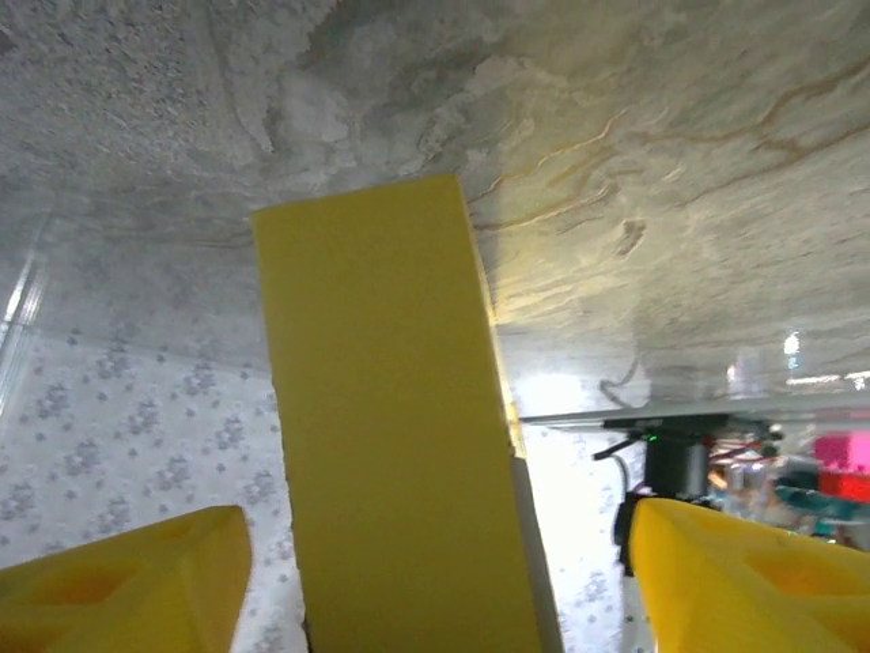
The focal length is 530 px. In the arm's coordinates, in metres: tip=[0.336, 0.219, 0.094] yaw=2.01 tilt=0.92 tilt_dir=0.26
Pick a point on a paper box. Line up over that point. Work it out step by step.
Paper box: at (381, 408)
Spot straight below the gripper: (524, 127)
Gap right in the image ≈ -0.012 m
Gap up in the image ≈ 0.027 m (as if seen from straight overhead; perspective puts the point's pixel below the landing spot)
Image right, in the arm's axes = (cos(yaw), sin(yaw)) = (cos(2.01), sin(2.01)) = (-0.425, 0.905)
Image up, in the arm's axes = (-sin(yaw), cos(yaw)) = (-0.905, -0.425)
Move = gap right · image right + gap up · image up = -0.012 · (-0.425, 0.905) + 0.027 · (-0.905, -0.425) = (-0.019, -0.022) m
New position = tip + move = (0.336, 0.219) + (-0.019, -0.022) = (0.317, 0.197) m
Distance to move = √((-0.019)² + (-0.022)²) = 0.029 m
Lined up already (within 0.02 m)? 0.029 ≥ 0.02, so no
